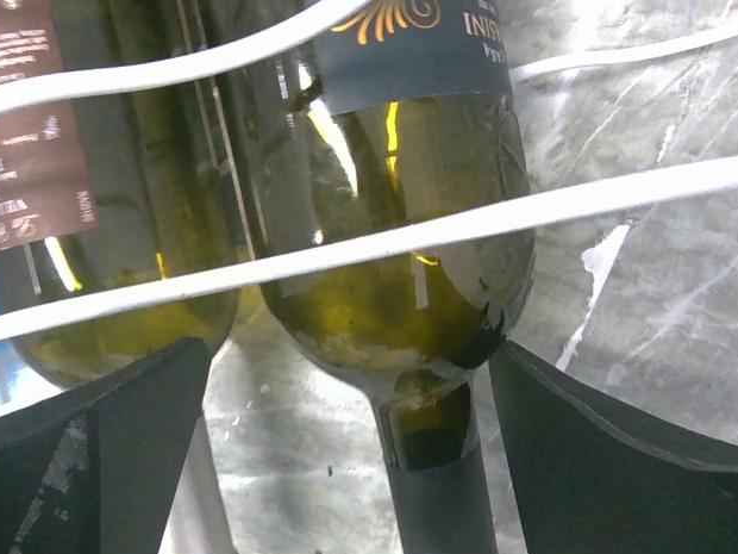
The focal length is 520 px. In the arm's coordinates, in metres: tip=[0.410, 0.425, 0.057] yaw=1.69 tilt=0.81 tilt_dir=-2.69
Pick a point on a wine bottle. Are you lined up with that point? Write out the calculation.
Wine bottle: pixel (375, 131)
Spot straight below the gripper: (345, 348)
Offset right in the picture ≈ 0.020 m
Offset up in the picture ≈ 0.055 m
Picture right, in the arm's axes = (cos(yaw), sin(yaw)) = (cos(1.69), sin(1.69)) = (-0.119, 0.993)
Picture up, in the arm's axes = (-sin(yaw), cos(yaw)) = (-0.993, -0.119)
Move = offset right × picture right + offset up × picture up = 0.020 × (-0.119, 0.993) + 0.055 × (-0.993, -0.119) = (-0.057, 0.013) m
New position = tip + move = (0.410, 0.425) + (-0.057, 0.013) = (0.353, 0.438) m
Distance to move = √((-0.057)² + 0.013²) = 0.058 m
Lined up (within 0.02 m)? 0.058 ≥ 0.02, so no
